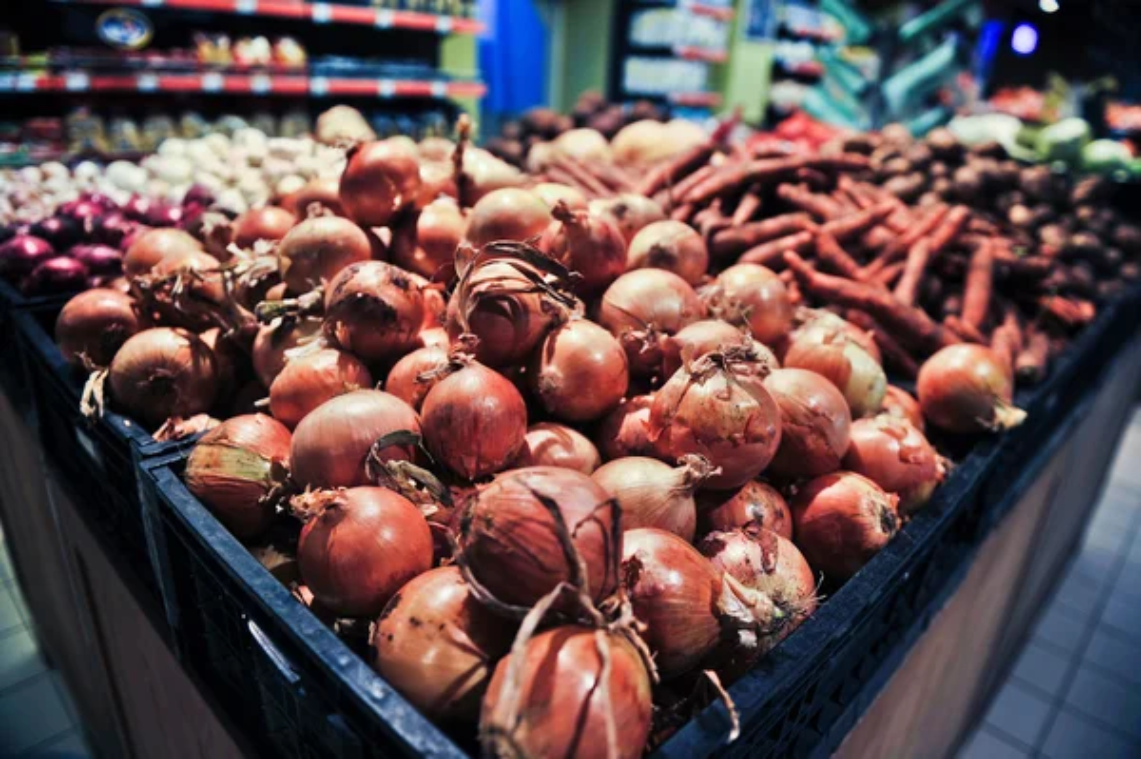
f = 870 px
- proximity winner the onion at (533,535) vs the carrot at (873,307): The onion
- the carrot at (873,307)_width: 2.7 centimetres
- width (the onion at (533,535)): 7.4 centimetres
